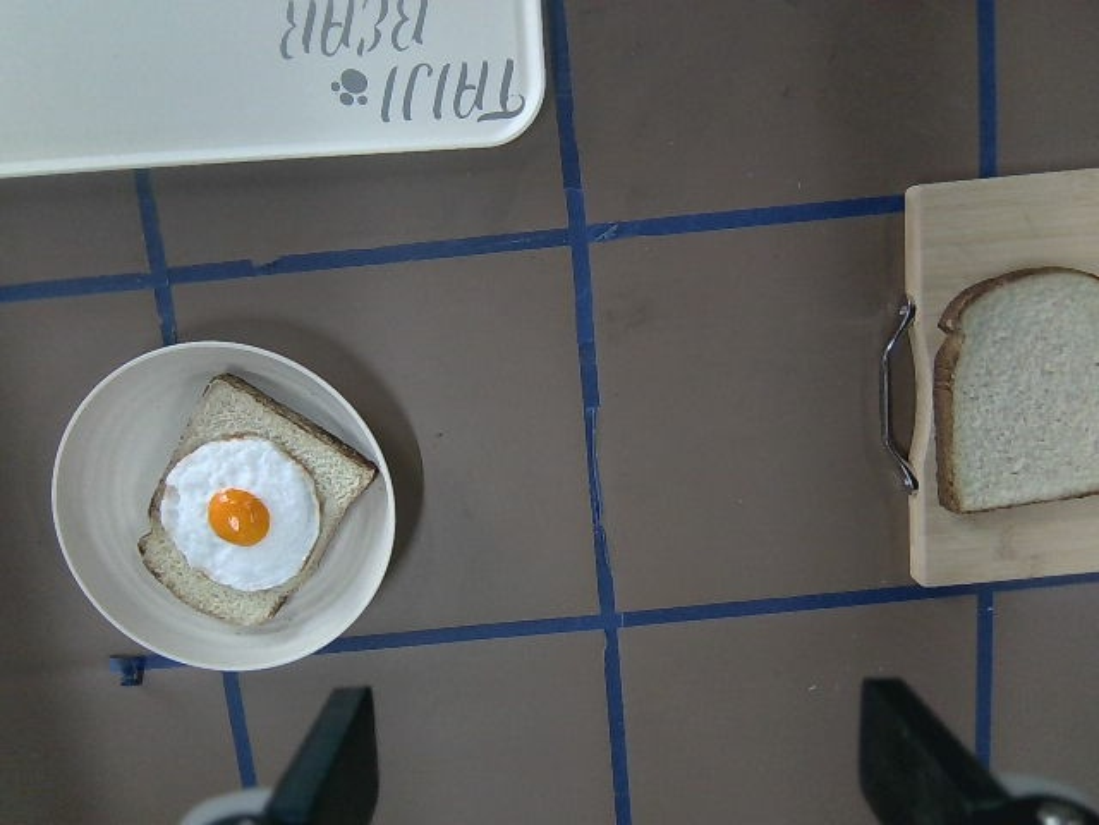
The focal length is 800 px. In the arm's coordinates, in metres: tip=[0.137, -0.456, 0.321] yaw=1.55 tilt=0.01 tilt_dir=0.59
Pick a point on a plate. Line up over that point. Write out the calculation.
Plate: pixel (121, 439)
Going straight down, the gripper lands at: (571, 445)
Gap right in the picture: about -0.266 m
Gap up in the picture: about 0.010 m
Picture right, in the arm's axes = (cos(yaw), sin(yaw)) = (cos(1.55), sin(1.55)) = (0.021, 1.000)
Picture up, in the arm's axes = (-sin(yaw), cos(yaw)) = (-1.000, 0.021)
Move = gap right * picture right + gap up * picture up = -0.266 * (0.021, 1.000) + 0.010 * (-1.000, 0.021) = (-0.016, -0.266) m
Goal = tip + move = (0.137, -0.456) + (-0.016, -0.266) = (0.121, -0.722) m
Distance to move = sqrt((-0.016)^2 + (-0.266)^2) = 0.266 m
Already lined up (within 0.02 m)? 0.266 >= 0.02, so no
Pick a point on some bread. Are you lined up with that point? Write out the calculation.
Bread: pixel (234, 408)
Going straight down, the gripper lands at: (571, 445)
Gap right in the picture: about -0.193 m
Gap up in the picture: about 0.029 m
Picture right, in the arm's axes = (cos(yaw), sin(yaw)) = (cos(1.55), sin(1.55)) = (0.021, 1.000)
Picture up, in the arm's axes = (-sin(yaw), cos(yaw)) = (-1.000, 0.021)
Move = gap right * picture right + gap up * picture up = -0.193 * (0.021, 1.000) + 0.029 * (-1.000, 0.021) = (-0.033, -0.192) m
Goal = tip + move = (0.137, -0.456) + (-0.033, -0.192) = (0.104, -0.648) m
Distance to move = sqrt((-0.033)^2 + (-0.192)^2) = 0.195 m
Lined up (within 0.02 m)? 0.195 >= 0.02, so no
